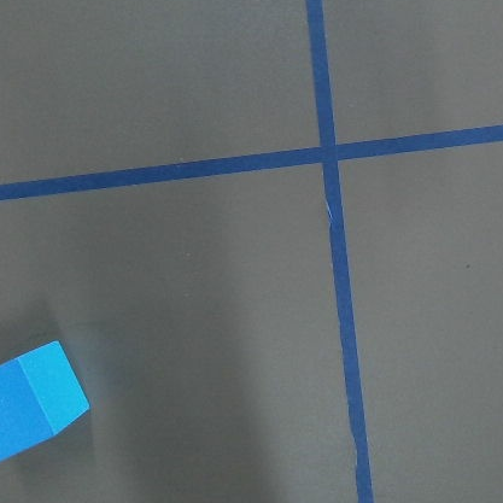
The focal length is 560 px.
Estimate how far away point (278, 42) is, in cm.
35.2
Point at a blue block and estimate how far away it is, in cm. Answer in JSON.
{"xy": [9, 409], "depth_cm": 31.1}
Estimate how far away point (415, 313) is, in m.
0.362
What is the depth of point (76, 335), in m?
0.361
